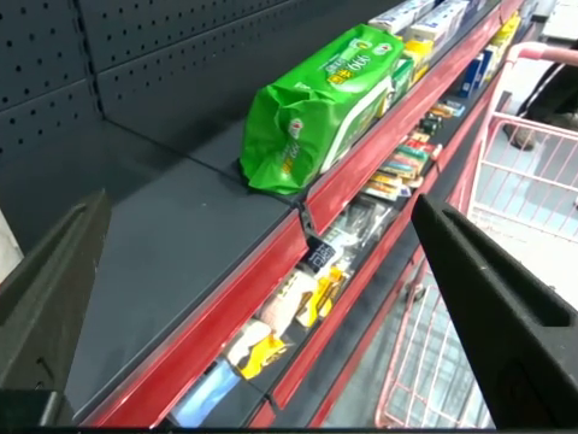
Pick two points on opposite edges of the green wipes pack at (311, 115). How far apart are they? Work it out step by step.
True size ≈ 20.0 cm
Edge pixels: (243, 168), (403, 46)
Size in the image = √((403 − 243)² + (168 − 46)²) = 201 px
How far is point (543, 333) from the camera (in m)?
0.078
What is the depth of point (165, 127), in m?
0.494
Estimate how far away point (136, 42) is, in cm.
52.2
